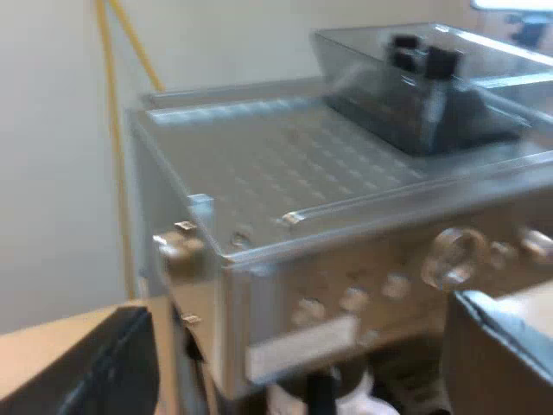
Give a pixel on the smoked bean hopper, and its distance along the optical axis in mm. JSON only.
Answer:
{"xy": [423, 82], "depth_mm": 352}

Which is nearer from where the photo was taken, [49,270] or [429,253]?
[429,253]

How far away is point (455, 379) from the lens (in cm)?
11.3

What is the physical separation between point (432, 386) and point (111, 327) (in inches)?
19.25

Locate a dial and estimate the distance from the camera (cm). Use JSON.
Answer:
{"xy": [454, 255], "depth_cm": 32.9}

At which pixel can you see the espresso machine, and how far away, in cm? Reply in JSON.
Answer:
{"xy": [328, 225], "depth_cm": 28.1}

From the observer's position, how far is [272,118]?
0.427 metres

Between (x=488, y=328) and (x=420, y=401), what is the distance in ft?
1.498

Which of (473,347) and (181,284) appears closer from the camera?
(473,347)

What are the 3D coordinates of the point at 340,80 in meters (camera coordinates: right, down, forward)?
(0.048, -0.118, 0.443)

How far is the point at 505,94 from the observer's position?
1.259ft

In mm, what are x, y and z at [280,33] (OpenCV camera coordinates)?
(-4, -235, 659)

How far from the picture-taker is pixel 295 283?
27.3 centimetres

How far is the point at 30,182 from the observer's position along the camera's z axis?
0.618m

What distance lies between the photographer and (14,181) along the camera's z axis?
0.609 m

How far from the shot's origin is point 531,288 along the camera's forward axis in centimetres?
38.8

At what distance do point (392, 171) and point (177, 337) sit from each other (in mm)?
209

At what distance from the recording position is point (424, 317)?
343mm

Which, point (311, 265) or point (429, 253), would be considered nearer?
point (311, 265)

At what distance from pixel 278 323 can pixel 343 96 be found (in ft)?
0.760
